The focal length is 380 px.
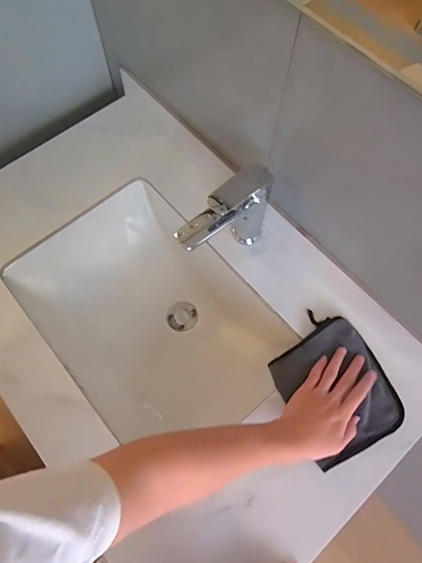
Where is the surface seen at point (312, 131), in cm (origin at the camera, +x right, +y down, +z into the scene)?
(17.7, -26.1, 66.7)

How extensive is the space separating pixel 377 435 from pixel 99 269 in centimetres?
49.0

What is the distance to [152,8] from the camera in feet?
2.30

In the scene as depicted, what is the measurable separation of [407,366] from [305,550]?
0.28 m

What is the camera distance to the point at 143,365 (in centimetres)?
68.6

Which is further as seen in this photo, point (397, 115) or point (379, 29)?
point (379, 29)

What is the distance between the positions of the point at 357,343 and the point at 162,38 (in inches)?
26.37

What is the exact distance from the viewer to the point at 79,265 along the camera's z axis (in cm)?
63.8

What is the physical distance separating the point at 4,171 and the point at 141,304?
0.33 metres

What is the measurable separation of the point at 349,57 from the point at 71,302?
600 mm

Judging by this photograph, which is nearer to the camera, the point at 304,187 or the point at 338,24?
the point at 304,187

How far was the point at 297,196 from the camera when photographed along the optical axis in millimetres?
698

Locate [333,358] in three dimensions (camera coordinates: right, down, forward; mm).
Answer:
(175, 110, 546)

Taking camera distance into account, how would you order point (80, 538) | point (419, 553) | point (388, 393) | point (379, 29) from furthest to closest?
point (419, 553) > point (379, 29) > point (388, 393) > point (80, 538)

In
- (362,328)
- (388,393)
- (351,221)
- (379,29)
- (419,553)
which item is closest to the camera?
(388,393)

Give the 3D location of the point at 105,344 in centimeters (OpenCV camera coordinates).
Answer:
(-18.1, 10.9, 65.7)

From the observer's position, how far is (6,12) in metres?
0.57

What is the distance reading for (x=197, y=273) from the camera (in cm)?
71.7

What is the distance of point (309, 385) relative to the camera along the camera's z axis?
1.727 feet

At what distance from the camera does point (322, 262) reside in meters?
0.61

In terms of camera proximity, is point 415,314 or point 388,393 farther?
point 415,314

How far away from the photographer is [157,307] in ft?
2.31

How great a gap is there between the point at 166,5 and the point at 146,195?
1.202 ft
